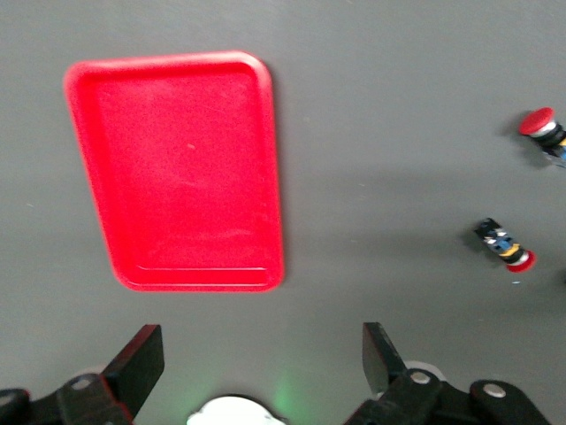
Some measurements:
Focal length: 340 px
How much left-right adjustment before the fingers are lined up with the red tray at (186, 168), in mm? Reply in plain English.
Answer: The TCP must translate sideways to align with the red tray, by 132 mm left.
What is the depth value of the red tray, in mm? Reply in plain English.
Answer: The red tray sits 489 mm from the camera.
